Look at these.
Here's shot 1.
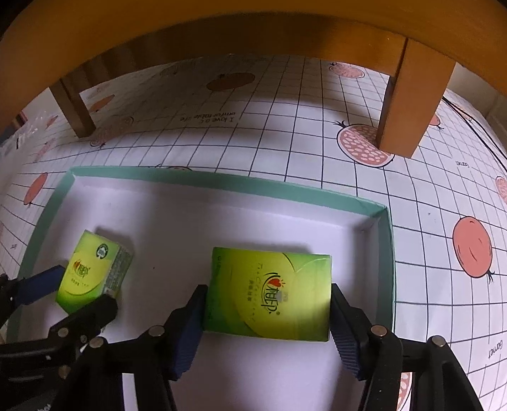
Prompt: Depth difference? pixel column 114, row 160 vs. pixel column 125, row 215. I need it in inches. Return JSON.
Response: {"estimate_in": 2.2}

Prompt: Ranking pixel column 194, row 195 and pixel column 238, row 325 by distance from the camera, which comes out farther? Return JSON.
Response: {"estimate": "pixel column 194, row 195"}

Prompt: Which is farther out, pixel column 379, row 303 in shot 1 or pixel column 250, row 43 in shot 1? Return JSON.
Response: {"estimate": "pixel column 250, row 43 in shot 1"}

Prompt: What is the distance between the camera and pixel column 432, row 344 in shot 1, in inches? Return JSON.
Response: {"estimate_in": 2.1}

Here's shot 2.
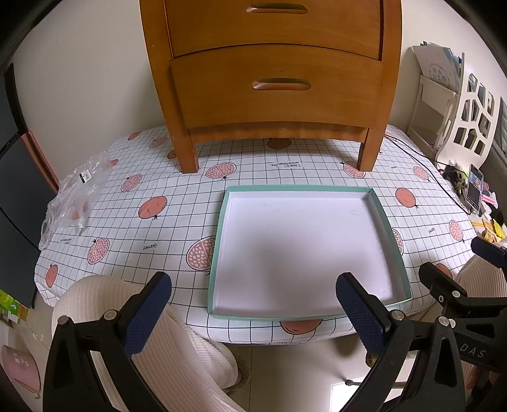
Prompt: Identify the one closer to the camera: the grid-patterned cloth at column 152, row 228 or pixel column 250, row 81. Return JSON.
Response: {"estimate": "pixel column 250, row 81"}

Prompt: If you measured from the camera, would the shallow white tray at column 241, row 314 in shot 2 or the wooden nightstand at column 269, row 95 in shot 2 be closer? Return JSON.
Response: {"estimate": "shallow white tray"}

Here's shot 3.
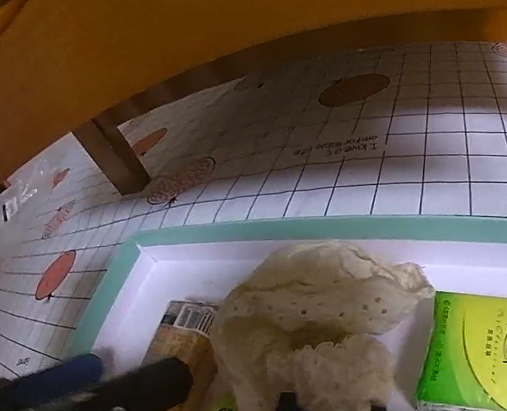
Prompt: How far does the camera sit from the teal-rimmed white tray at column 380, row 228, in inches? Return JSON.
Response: {"estimate_in": 6.6}

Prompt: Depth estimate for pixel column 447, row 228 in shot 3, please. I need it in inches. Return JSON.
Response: {"estimate_in": 5.9}

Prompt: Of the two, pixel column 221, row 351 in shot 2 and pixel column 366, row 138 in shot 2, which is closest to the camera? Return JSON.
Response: {"estimate": "pixel column 221, row 351 in shot 2"}

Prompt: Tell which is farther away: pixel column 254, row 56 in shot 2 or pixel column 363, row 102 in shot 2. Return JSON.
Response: {"estimate": "pixel column 363, row 102 in shot 2"}

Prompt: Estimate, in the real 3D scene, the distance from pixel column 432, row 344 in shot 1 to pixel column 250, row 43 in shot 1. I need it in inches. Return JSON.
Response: {"estimate_in": 8.0}

